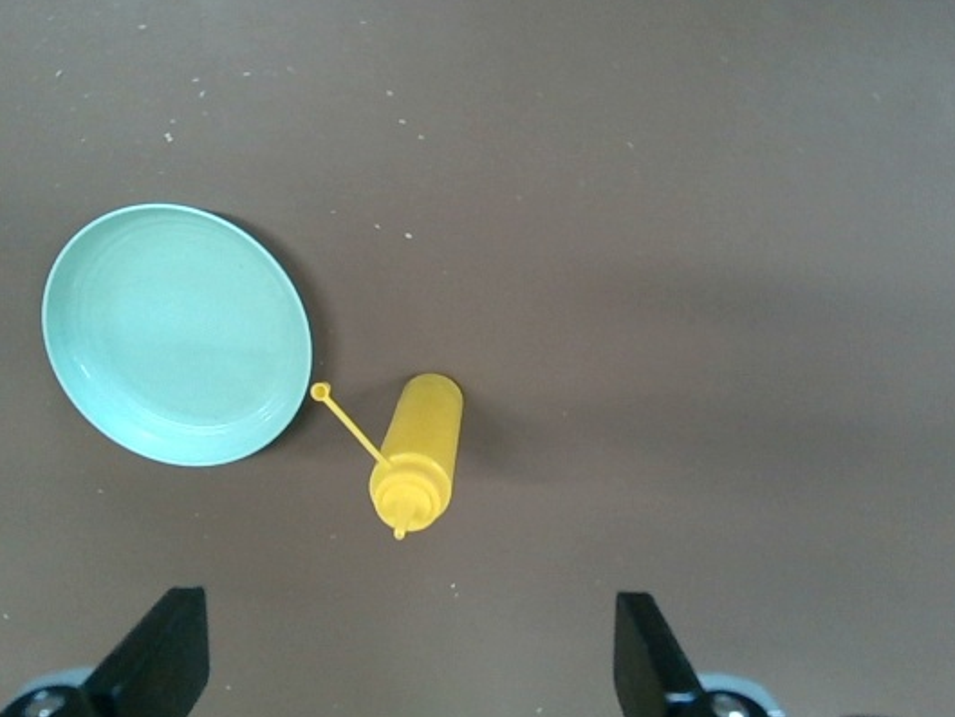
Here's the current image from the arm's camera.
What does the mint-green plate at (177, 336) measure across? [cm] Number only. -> 19.8
